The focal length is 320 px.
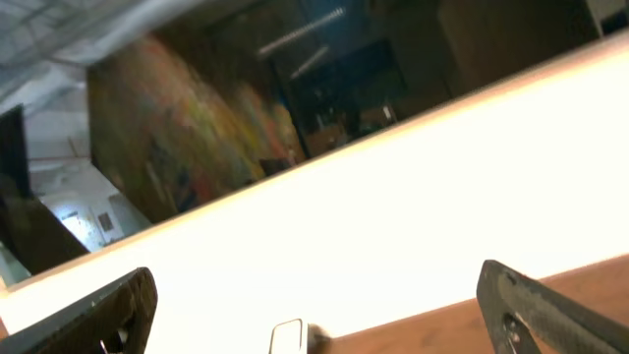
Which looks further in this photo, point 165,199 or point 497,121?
point 165,199

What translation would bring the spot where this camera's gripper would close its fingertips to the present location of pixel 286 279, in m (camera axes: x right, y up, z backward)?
(-0.055, -0.194, -0.607)

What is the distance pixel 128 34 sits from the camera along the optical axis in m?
0.772

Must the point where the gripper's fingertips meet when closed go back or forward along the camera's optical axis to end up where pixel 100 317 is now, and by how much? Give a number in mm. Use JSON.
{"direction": "back", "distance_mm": 21}

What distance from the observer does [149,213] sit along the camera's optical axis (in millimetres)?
799

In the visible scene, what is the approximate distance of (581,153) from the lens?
0.578 meters

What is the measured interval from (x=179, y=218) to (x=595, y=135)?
0.882 meters

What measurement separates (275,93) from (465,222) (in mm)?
493

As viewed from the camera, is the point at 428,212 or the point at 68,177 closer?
the point at 428,212

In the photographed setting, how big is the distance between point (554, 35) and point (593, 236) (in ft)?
1.330

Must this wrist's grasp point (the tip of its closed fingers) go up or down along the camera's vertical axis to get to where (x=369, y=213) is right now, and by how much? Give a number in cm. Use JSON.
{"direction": "down", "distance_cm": 4.4}

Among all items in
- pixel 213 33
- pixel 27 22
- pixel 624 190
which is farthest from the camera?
pixel 27 22

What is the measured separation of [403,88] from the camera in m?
0.707

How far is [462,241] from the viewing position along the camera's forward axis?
2.064ft

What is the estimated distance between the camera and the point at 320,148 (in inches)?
29.14

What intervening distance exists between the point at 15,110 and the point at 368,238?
3.138 ft

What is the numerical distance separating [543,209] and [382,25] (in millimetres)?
498

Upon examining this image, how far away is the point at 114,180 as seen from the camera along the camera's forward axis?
2.640ft

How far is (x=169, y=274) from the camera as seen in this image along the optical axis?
0.753 meters

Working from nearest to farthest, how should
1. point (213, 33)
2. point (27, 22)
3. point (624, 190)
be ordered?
point (624, 190)
point (213, 33)
point (27, 22)

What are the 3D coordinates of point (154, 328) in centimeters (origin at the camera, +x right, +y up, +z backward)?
(-38.5, -37.7, -77.8)

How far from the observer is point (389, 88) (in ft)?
2.334

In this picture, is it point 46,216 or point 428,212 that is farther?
point 46,216

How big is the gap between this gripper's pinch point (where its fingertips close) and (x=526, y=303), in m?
0.054

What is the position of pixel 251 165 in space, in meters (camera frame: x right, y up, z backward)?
(-0.143, 0.023, -0.758)

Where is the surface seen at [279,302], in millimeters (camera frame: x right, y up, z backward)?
(-71, -283, -711)

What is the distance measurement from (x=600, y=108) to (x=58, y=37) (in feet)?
3.952
